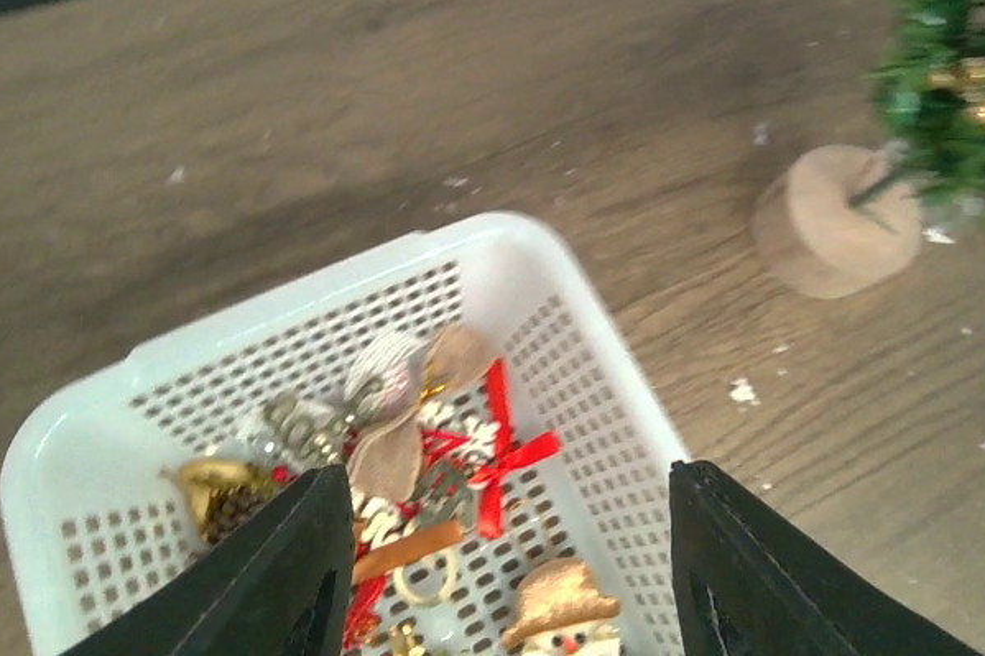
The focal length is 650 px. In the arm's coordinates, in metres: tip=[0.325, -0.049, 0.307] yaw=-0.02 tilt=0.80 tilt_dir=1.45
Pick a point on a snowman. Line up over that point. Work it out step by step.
Snowman: at (568, 615)
Going straight down, the gripper lands at: (458, 507)
Error right in the picture ≈ 0.059 m
Error up in the picture ≈ -0.056 m
Picture right, in the arm's axes = (cos(yaw), sin(yaw)) = (cos(-0.02), sin(-0.02)) = (1.000, -0.020)
Picture up, in the arm's axes = (-sin(yaw), cos(yaw)) = (0.020, 1.000)
Move = error right · picture right + error up · picture up = 0.059 · (1.000, -0.020) + (-0.056) · (0.020, 1.000) = (0.058, -0.057) m
New position = tip + move = (0.325, -0.049) + (0.058, -0.057) = (0.383, -0.106) m
Length of the move = √(0.058² + (-0.057)²) = 0.081 m
Lined up before moving (within 0.02 m)? 0.081 ≥ 0.02, so no
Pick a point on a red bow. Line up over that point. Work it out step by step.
Red bow: at (512, 457)
Going straight down, the gripper lands at: (458, 507)
Error right in the picture ≈ 0.030 m
Error up in the picture ≈ 0.027 m
Picture right, in the arm's axes = (cos(yaw), sin(yaw)) = (cos(-0.02), sin(-0.02)) = (1.000, -0.020)
Picture up, in the arm's axes = (-sin(yaw), cos(yaw)) = (0.020, 1.000)
Move = error right · picture right + error up · picture up = 0.030 · (1.000, -0.020) + 0.027 · (0.020, 1.000) = (0.031, 0.026) m
New position = tip + move = (0.325, -0.049) + (0.031, 0.026) = (0.356, -0.023) m
Length of the move = √(0.031² + 0.026²) = 0.040 m
Lined up before moving (within 0.02 m)? 0.040 ≥ 0.02, so no
